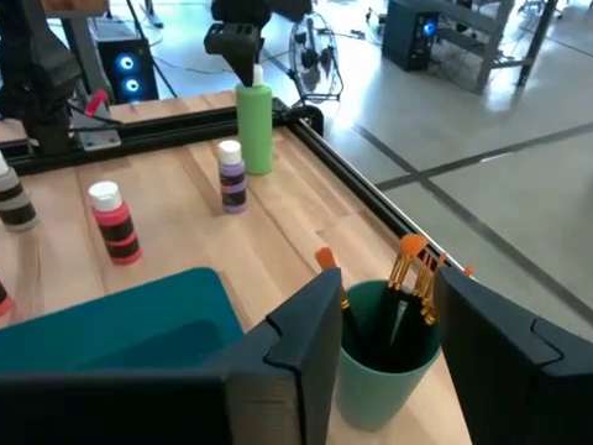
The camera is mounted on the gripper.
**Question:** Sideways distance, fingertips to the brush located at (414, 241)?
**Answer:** 3.3 centimetres to the right

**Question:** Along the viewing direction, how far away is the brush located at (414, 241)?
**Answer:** 31.5 centimetres

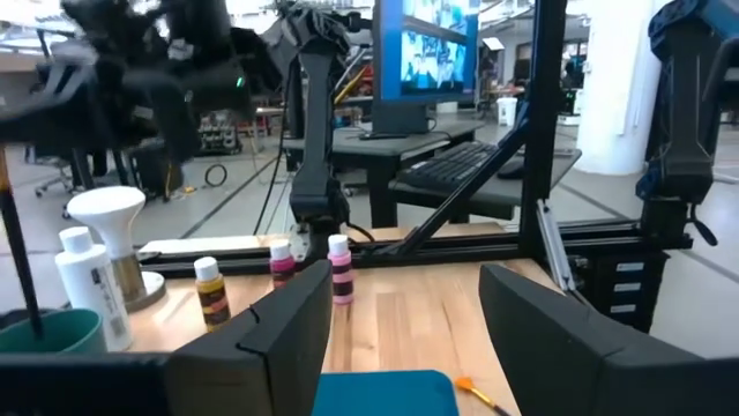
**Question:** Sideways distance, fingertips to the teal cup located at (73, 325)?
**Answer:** 28.5 centimetres to the left

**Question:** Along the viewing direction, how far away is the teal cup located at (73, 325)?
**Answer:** 33.8 centimetres

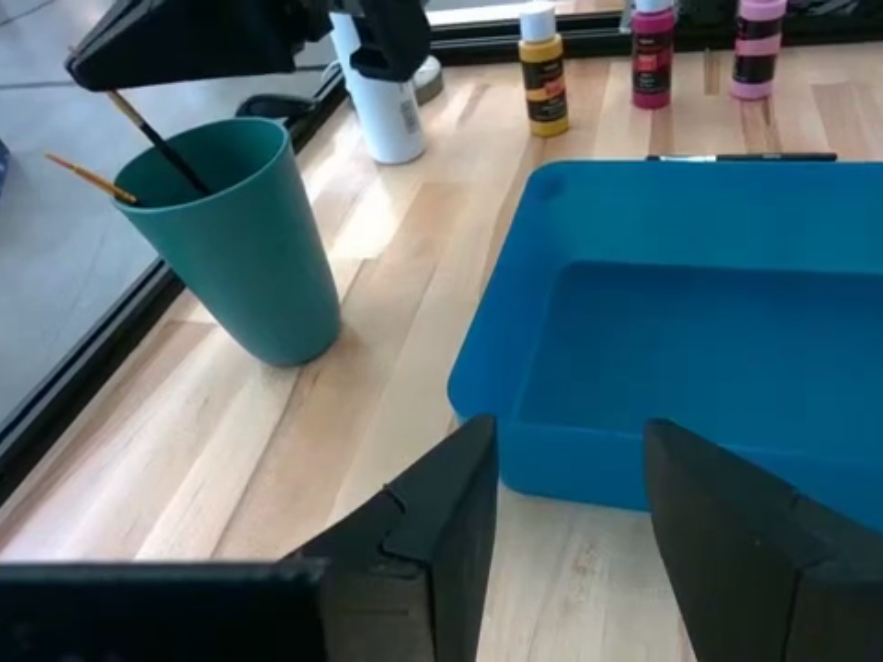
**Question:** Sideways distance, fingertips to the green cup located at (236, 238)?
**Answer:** 14.6 centimetres to the left

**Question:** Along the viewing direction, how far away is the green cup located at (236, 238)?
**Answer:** 28.5 centimetres

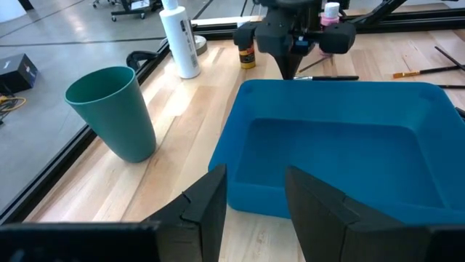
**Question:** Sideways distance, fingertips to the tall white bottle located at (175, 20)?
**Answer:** 12.1 centimetres to the left

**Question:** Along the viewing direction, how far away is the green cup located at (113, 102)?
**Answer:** 27.9 centimetres

